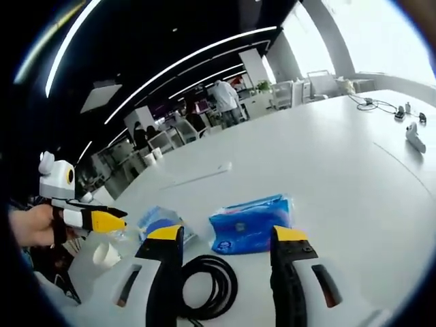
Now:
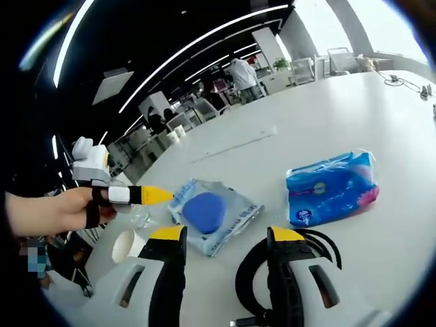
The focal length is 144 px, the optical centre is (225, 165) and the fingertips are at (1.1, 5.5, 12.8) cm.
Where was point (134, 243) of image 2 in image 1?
[108, 256]
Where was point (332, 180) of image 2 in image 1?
[252, 220]
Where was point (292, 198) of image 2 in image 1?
[218, 231]
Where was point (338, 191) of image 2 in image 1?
[256, 229]
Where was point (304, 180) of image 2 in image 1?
[224, 220]
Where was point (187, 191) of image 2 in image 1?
[151, 216]
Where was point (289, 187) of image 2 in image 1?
[212, 223]
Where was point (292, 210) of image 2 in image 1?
[217, 241]
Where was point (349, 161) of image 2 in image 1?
[272, 204]
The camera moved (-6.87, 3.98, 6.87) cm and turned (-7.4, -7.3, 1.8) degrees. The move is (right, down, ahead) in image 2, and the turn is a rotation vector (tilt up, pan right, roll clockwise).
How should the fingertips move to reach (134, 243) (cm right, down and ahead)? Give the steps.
Match in image 1: (108, 256)
Lens distortion: too large to triangulate
Depth ≈ 14.8 cm
Right of the camera ≈ -12.6 cm
Down from the camera ≈ 10.8 cm
Offset = (right, down, depth) − fingertips = (-12.6, 10.8, 14.8) − (1.1, 5.5, 12.8) = (-13.7, 5.3, 2.0) cm
Between the fingers? no
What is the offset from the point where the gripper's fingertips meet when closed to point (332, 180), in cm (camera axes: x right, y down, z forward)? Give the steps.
Match in image 1: (252, 220)
Lens distortion: too large to triangulate
Depth ≈ 15.0 cm
Right of the camera ≈ 14.1 cm
Down from the camera ≈ 1.9 cm
Offset = (right, down, depth) − fingertips = (14.1, 1.9, 15.0) − (1.1, 5.5, 12.8) = (13.0, -3.6, 2.2) cm
Between the fingers? no
